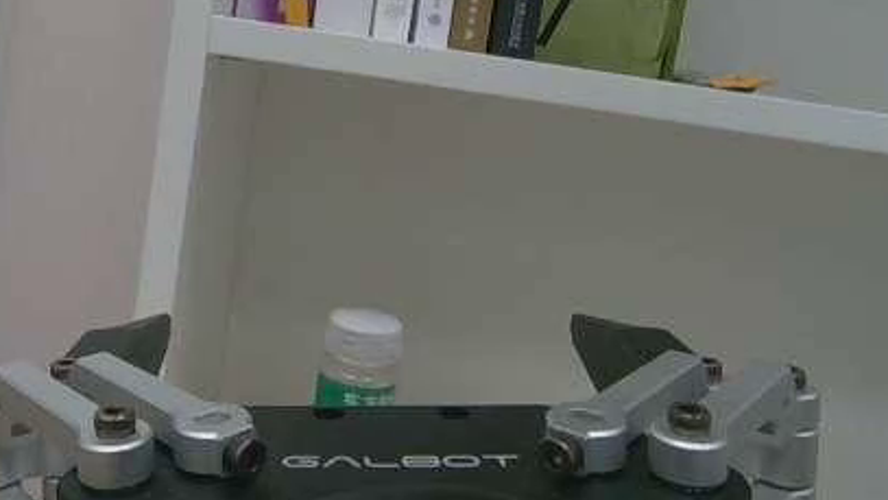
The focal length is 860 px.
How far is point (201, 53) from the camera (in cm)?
40.2
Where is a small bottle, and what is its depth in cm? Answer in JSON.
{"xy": [361, 361], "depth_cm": 43.1}
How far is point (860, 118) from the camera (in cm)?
39.3
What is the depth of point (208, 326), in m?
0.562
